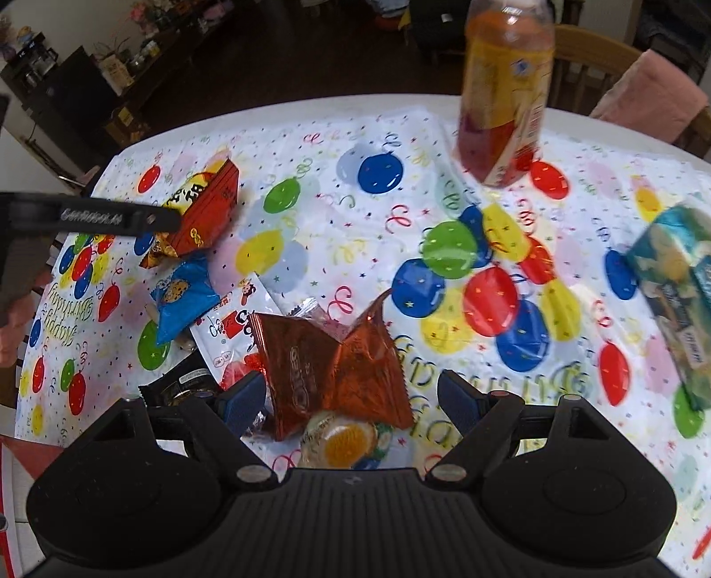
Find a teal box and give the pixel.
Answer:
(675,284)

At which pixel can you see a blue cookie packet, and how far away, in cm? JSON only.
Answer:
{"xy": [182, 298], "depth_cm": 24.0}

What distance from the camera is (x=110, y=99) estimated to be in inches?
58.60

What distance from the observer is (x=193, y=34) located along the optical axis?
2.033 metres

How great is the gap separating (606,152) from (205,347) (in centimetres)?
43.6

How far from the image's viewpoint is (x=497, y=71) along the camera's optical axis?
0.167 meters

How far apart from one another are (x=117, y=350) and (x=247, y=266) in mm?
175

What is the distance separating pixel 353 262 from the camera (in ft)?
0.869

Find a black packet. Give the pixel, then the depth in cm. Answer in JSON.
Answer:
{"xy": [182, 382], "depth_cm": 22.5}

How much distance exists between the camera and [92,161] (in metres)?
1.627

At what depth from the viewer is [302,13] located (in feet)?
7.137

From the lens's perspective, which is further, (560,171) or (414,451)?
(560,171)

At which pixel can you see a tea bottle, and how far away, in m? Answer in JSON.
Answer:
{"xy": [507, 98], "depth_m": 0.181}

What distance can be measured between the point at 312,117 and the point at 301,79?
1641 millimetres

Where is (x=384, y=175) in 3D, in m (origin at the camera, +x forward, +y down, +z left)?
(0.294, -0.112, -0.030)

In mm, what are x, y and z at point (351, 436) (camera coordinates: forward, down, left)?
(188, 84, 0)

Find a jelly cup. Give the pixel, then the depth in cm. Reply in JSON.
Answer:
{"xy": [342, 444], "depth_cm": 18.7}

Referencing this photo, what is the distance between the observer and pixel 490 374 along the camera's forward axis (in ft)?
0.694

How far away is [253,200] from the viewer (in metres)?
0.316

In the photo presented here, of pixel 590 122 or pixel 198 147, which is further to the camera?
pixel 198 147

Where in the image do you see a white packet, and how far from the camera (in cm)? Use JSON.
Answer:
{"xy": [226, 320], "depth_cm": 23.5}

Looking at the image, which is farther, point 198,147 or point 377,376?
point 198,147

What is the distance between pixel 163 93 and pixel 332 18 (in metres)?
1.498
